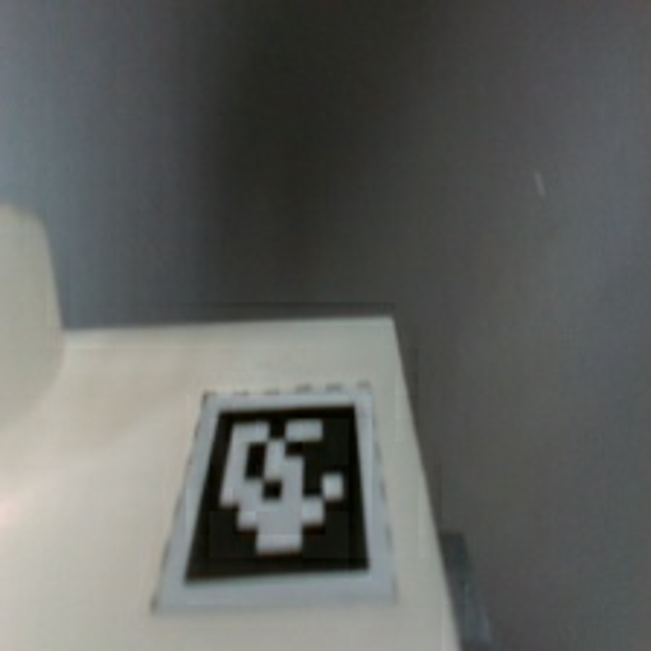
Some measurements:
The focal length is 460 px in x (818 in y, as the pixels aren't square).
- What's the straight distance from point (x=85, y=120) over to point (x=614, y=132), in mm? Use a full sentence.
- The actual distance between point (x=85, y=120) and point (x=614, y=132) is close to 156 mm.
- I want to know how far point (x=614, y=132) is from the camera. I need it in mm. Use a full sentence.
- The camera is separated from point (x=614, y=132) by 137 mm.
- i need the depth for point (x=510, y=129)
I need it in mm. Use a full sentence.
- The camera sees point (x=510, y=129) at a depth of 136 mm.
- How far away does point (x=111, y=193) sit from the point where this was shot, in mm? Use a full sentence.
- The distance between the lens and point (x=111, y=193) is 140 mm.
